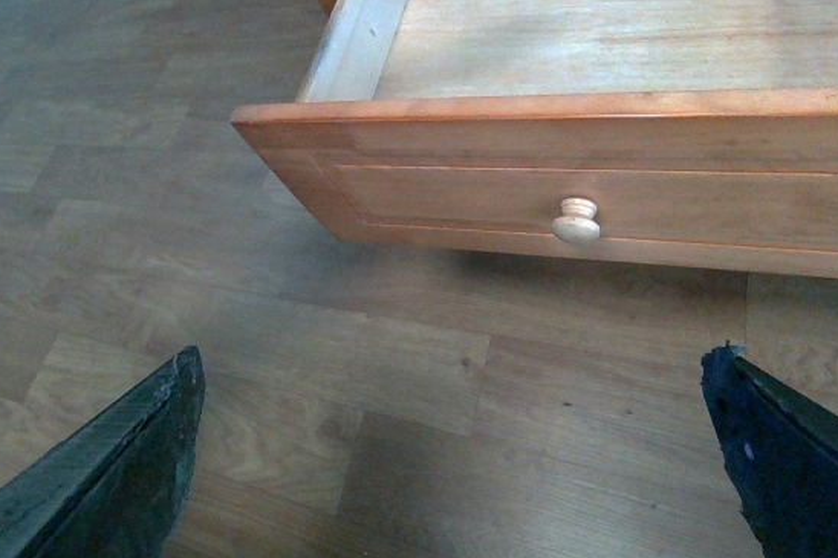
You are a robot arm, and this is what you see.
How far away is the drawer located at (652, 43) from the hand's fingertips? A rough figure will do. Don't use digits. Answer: three hundred seventy-three millimetres
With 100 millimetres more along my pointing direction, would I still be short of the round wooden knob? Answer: yep
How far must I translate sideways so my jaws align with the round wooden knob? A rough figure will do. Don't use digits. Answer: right: eighty-three millimetres
